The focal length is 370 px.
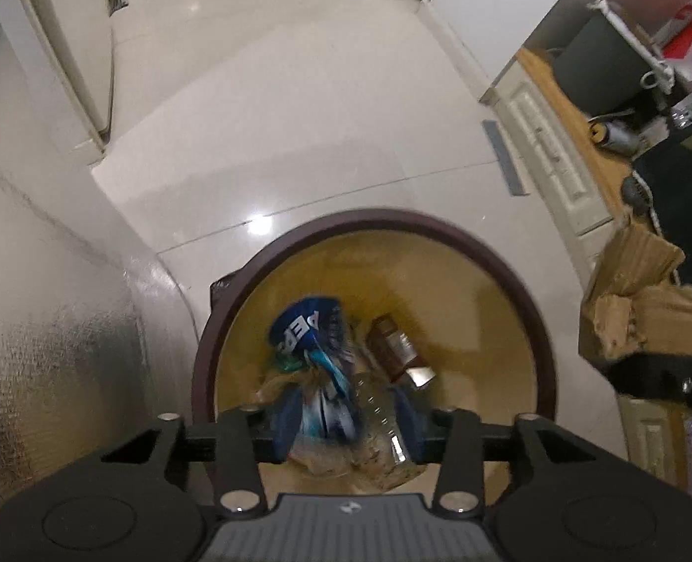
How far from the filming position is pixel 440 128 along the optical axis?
94.9 centimetres

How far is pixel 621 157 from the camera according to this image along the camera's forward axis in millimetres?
725

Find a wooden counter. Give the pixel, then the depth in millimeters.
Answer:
(574, 109), 749 millimeters

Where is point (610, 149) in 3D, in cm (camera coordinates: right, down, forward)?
(66.4, -34.7, 71.5)

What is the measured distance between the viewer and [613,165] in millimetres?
717

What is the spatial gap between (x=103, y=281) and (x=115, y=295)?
24mm

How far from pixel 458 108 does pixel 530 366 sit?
0.955m

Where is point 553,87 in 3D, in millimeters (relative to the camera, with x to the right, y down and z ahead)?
(537, -518, 758)

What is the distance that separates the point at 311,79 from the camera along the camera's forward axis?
913 millimetres

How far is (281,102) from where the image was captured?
87.2 centimetres

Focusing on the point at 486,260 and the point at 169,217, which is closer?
the point at 486,260

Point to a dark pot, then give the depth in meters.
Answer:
[598, 64], 0.615 meters

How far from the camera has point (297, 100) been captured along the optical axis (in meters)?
0.883

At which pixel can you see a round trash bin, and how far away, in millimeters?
(546, 342), 244 millimeters

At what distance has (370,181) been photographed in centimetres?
85.9

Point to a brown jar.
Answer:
(393, 347)

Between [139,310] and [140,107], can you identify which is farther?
[140,107]

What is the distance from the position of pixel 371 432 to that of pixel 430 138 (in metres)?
0.827

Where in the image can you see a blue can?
(303, 327)

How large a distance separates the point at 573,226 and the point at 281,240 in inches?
36.99

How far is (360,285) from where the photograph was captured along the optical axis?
1.138 feet
